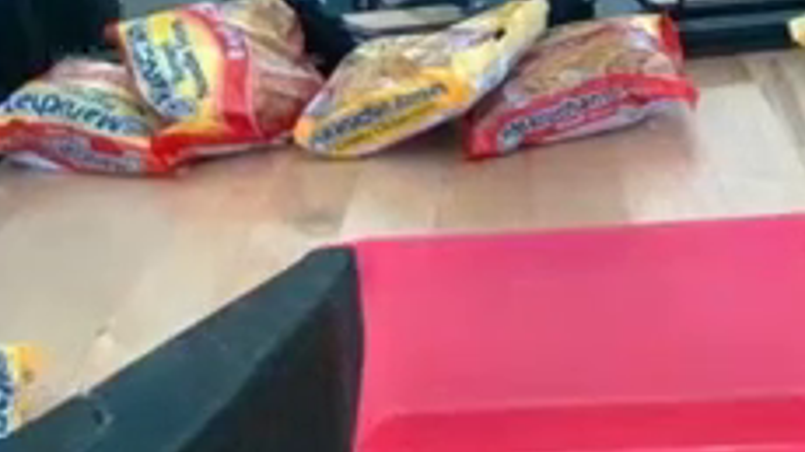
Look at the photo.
**What is the length of the yellow Maruchan packet seen at x=407, y=82 at its widest or tallest, whichever is longer?
(A) 136 mm
(B) 419 mm
(C) 288 mm
(D) 198 mm**
(A)

